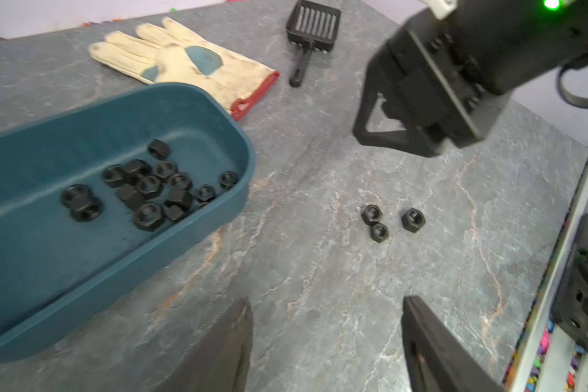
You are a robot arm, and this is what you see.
Find the left/right offset of the black nut at pixel 412,219 relative to the tips of the gripper. (Unit: cm) Return JSON. Positive means right.
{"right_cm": 10.9}

wrist cam says up or down from the gripper axis for the glove? Return JSON.
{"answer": "up"}

Tell me whether the jaws would still fall short of the glove once pushed 10 cm along their axis. Return JSON.
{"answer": true}

How far should you strafe to line up with the glove in cm? Return JSON. Count right as positive.
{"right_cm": -22.6}

How far does the teal storage box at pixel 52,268 sit to either side of the jaws in cm? Return JSON. Positive means right.
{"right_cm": -23.6}

From the tips of the fingers, how far forward along the approach axis is the teal storage box in cm? Return JSON.
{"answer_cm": 9.2}

Determine the axial distance between the fingertips and the black nut at pixel 412,219. (Unit: cm) Return JSON.
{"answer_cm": 18.2}

